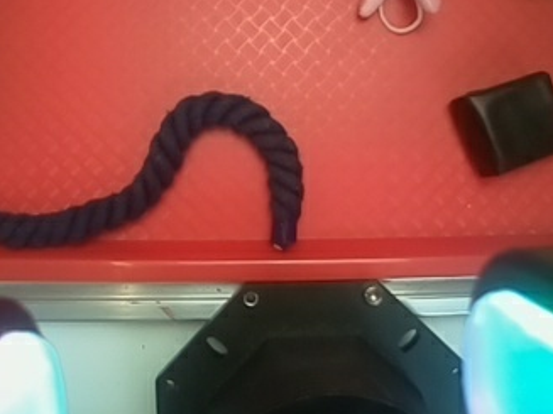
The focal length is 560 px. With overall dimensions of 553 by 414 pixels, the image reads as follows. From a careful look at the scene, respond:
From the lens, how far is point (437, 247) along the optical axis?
285mm

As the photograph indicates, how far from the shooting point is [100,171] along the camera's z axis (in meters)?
0.285

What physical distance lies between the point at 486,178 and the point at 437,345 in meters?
0.089

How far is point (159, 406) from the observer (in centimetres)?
28.2

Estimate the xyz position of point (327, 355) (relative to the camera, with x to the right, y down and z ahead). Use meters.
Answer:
(0.022, 0.064, 0.250)

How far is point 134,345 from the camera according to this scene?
0.963 ft

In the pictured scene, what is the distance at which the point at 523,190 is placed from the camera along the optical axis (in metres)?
0.295

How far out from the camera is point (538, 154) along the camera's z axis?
10.68 inches

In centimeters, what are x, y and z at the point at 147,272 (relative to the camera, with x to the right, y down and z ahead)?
(-6.2, 3.2, 27.5)

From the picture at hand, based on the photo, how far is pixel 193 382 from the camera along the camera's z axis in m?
0.277

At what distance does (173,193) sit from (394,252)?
4.52 inches

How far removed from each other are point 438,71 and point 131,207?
0.569 feet

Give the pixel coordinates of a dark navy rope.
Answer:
[163, 159]

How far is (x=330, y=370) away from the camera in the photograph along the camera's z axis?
232mm

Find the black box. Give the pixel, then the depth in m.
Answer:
(514, 124), 0.269 m

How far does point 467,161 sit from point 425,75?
1.99 inches
